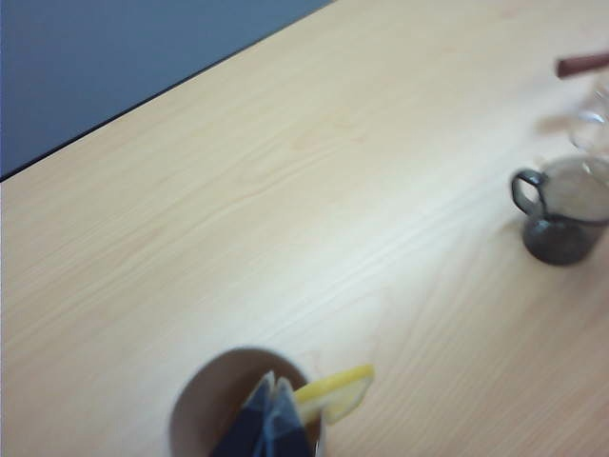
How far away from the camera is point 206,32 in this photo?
1.694 ft

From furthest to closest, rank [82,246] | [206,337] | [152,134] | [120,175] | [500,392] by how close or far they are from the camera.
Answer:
1. [152,134]
2. [120,175]
3. [82,246]
4. [206,337]
5. [500,392]

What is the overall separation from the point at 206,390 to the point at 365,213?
20.5cm

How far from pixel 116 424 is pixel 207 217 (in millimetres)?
181

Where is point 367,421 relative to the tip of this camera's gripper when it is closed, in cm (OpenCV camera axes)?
(4.5, 8.6, 18.6)

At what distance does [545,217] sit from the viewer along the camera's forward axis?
0.284 meters

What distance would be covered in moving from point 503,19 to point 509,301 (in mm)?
366

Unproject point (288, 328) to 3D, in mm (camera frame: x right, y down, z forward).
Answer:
(-18, 75, 326)

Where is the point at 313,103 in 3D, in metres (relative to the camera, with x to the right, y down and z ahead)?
(0.001, -0.138, 0.473)

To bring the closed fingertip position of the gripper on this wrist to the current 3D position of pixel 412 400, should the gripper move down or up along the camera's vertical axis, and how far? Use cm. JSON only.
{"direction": "down", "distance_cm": 7.4}

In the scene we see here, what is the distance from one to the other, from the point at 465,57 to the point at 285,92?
0.665 feet

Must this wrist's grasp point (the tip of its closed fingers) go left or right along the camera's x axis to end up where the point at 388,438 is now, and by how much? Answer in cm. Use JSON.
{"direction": "right", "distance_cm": 5.7}

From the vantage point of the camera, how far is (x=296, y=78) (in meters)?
0.503

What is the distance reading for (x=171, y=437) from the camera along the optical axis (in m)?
0.204

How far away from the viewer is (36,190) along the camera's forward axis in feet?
1.500

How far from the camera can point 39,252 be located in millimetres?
408

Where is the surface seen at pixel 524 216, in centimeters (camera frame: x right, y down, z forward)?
(17.2, -1.1, 35.2)

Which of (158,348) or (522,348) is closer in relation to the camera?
(522,348)

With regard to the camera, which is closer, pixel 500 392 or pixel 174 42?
pixel 500 392

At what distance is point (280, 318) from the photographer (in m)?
0.332

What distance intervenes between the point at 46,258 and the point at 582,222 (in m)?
0.436

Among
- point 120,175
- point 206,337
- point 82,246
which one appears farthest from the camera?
point 120,175

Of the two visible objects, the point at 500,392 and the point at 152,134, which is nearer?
the point at 500,392

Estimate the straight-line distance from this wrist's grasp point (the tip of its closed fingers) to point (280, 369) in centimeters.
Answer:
13.4

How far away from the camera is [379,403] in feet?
0.939

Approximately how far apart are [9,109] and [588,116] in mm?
567

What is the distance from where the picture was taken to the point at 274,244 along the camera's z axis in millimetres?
373
